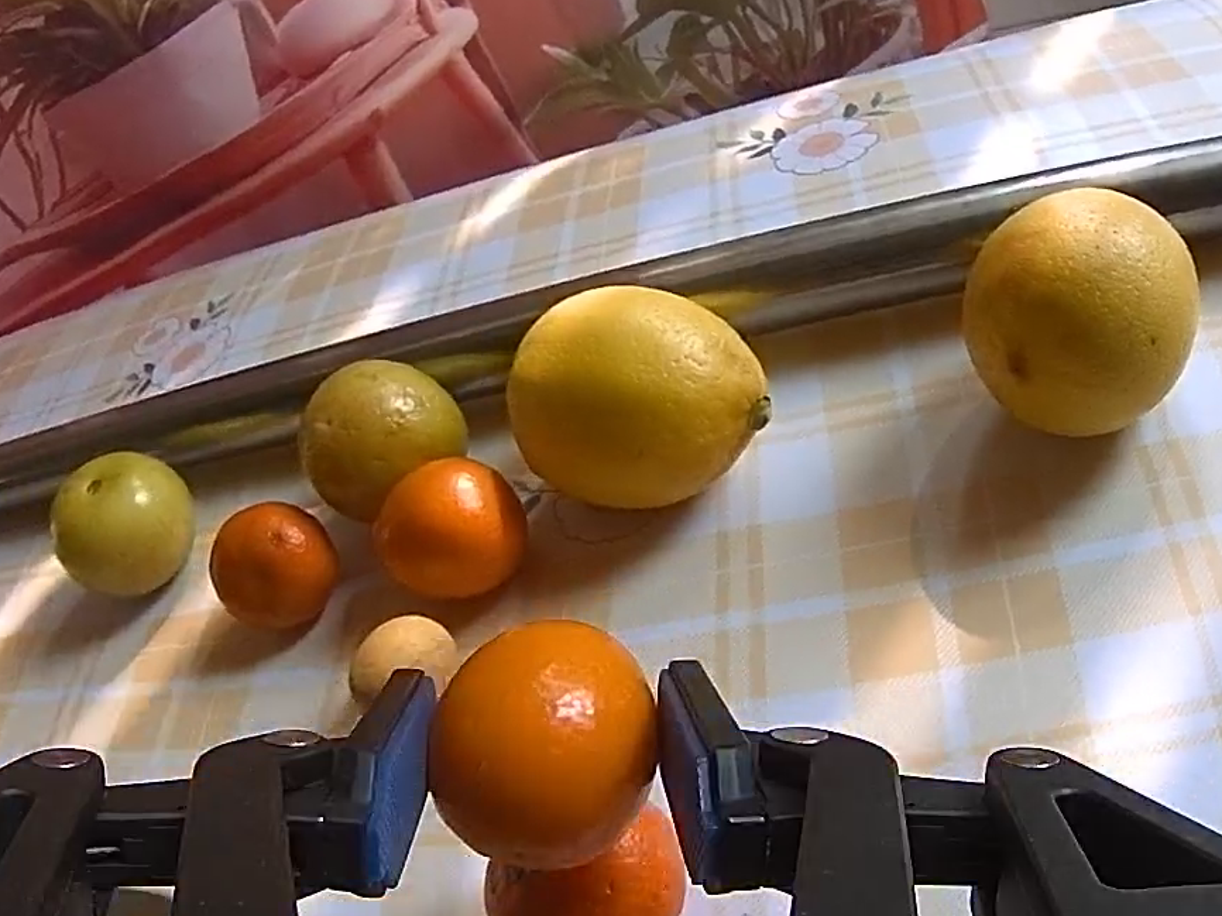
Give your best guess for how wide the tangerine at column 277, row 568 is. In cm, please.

3.6 centimetres.

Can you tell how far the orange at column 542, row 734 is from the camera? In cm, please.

12.4 centimetres.

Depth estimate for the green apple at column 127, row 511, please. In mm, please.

302 millimetres.

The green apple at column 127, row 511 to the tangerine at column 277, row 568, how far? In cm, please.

6.3 centimetres.

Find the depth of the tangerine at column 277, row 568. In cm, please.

27.3 centimetres.

